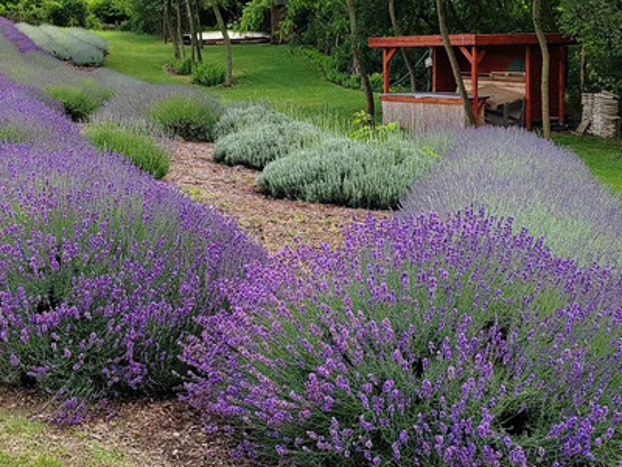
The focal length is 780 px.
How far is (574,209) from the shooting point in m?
5.64

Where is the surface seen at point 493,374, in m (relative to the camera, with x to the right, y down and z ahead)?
(0.64, 0.49, 2.91)

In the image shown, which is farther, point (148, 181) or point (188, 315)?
point (148, 181)

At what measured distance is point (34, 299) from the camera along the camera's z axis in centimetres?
346

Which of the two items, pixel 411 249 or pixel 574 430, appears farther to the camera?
pixel 411 249

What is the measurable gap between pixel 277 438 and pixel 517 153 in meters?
6.19

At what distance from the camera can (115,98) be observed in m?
11.8

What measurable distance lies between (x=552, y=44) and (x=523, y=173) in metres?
12.1

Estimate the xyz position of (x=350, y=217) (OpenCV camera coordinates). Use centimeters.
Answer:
(35, -17, 743)

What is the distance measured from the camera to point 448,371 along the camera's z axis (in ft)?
9.22

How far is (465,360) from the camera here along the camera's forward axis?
2.81m

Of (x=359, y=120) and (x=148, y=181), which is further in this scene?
(x=359, y=120)

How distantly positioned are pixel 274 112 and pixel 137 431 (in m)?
9.60

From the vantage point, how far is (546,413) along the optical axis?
2.87 m

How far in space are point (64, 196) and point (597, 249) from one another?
2855mm

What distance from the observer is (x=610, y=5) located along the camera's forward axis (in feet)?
52.4

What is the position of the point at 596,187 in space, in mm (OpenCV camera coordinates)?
(2595, -451, 7479)

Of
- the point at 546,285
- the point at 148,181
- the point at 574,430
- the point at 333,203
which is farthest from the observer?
the point at 333,203

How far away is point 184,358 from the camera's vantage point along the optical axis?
3.19m

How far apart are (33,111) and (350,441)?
19.9 feet

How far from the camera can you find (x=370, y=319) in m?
3.02

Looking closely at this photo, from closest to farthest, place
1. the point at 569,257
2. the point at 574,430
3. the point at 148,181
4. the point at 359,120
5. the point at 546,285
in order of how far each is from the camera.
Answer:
the point at 574,430 → the point at 546,285 → the point at 569,257 → the point at 148,181 → the point at 359,120

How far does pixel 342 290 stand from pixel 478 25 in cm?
2370
